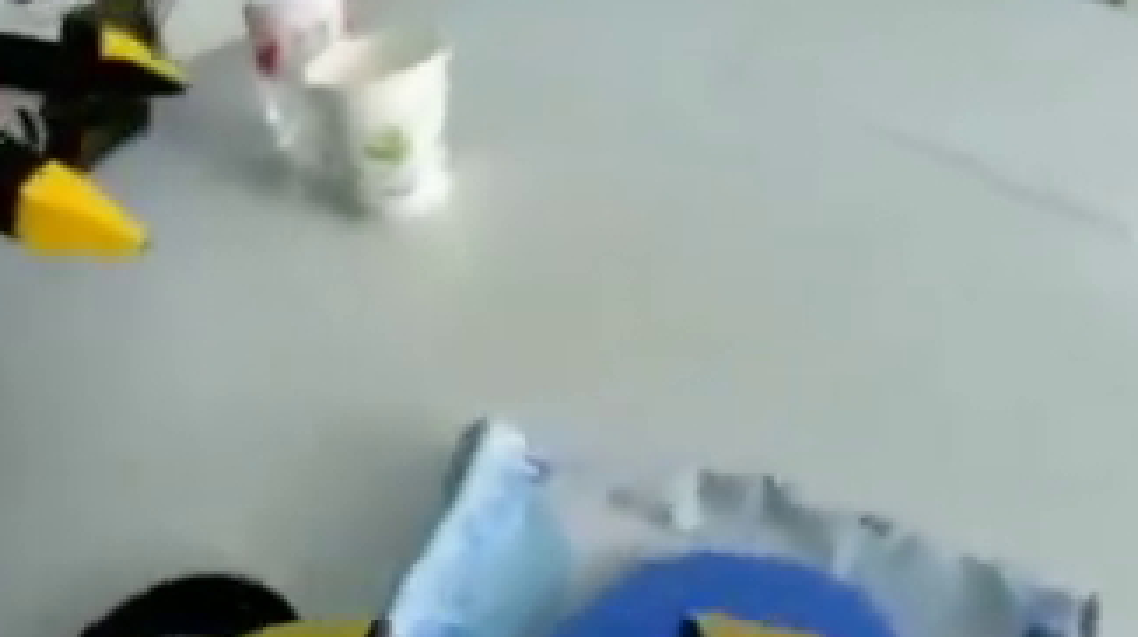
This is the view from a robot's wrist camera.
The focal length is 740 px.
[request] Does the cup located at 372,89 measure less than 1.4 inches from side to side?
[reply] No
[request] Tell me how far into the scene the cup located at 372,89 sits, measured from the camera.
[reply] Roughly 334 millimetres
